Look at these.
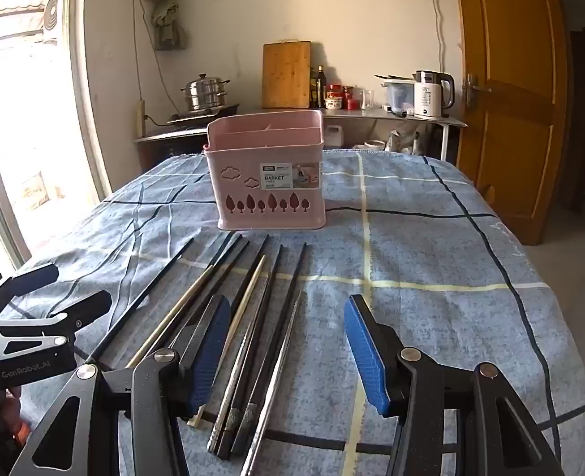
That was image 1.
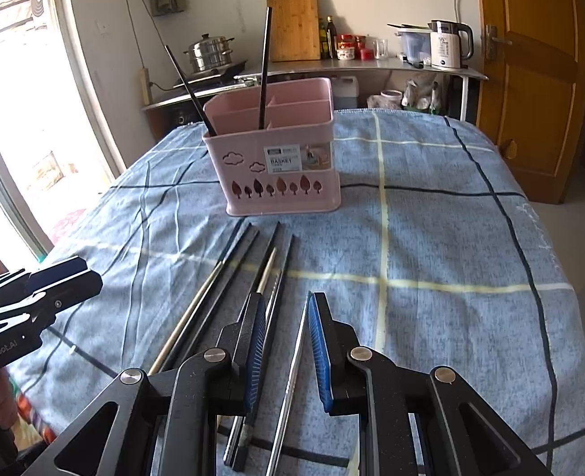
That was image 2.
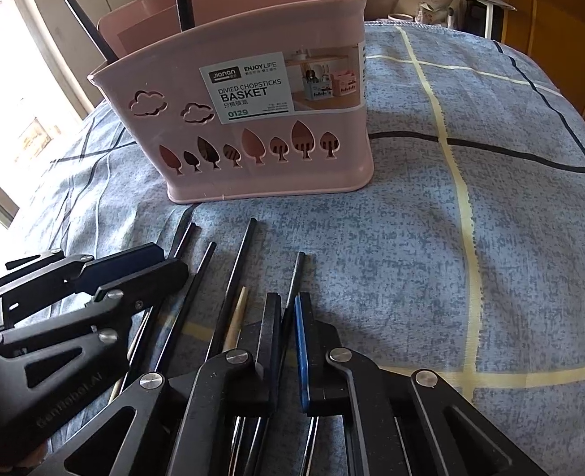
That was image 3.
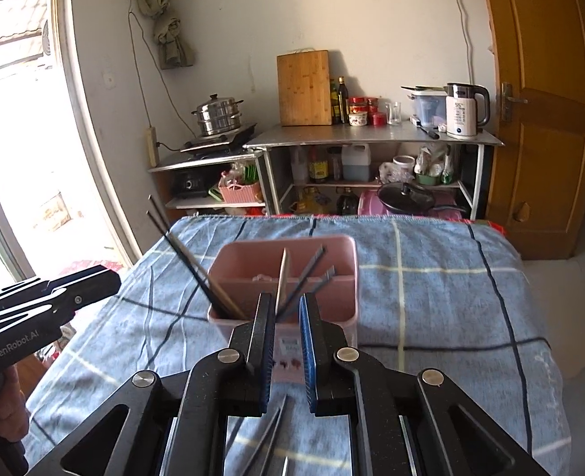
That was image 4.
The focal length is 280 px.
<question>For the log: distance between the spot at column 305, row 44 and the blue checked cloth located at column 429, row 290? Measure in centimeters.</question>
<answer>It's about 149.1 centimeters.</answer>
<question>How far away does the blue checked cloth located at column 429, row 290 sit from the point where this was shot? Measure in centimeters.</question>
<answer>37.3 centimeters from the camera.</answer>
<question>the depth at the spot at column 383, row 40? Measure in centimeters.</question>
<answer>The spot at column 383, row 40 sits about 115.2 centimeters away.</answer>
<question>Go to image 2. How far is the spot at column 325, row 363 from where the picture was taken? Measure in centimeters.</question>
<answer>Depth: 7.8 centimeters.</answer>
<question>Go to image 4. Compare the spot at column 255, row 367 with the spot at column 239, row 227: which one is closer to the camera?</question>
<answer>That would be the spot at column 255, row 367.</answer>
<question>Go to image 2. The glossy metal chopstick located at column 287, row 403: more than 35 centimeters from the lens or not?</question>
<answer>no</answer>
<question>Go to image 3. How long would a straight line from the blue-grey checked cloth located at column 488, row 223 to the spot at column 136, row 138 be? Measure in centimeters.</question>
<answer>The distance is about 21.2 centimeters.</answer>
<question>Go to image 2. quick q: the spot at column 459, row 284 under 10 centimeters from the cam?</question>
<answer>no</answer>
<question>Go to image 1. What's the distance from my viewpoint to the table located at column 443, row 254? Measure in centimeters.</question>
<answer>It's roughly 27.9 centimeters from the lens.</answer>
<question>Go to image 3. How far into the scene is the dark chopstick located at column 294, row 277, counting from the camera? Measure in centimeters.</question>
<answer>Estimated at 13.3 centimeters.</answer>
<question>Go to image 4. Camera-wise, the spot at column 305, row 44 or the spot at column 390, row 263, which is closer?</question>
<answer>The spot at column 390, row 263 sits closer.</answer>
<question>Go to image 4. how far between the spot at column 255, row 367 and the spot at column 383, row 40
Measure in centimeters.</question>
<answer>approx 162.3 centimeters</answer>
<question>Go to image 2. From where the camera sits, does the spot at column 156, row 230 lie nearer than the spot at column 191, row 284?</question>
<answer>no</answer>
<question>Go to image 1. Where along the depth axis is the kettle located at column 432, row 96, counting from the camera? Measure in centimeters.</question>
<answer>That's 102.7 centimeters.</answer>
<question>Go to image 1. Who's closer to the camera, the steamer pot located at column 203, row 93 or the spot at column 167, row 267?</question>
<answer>The spot at column 167, row 267 is in front.</answer>
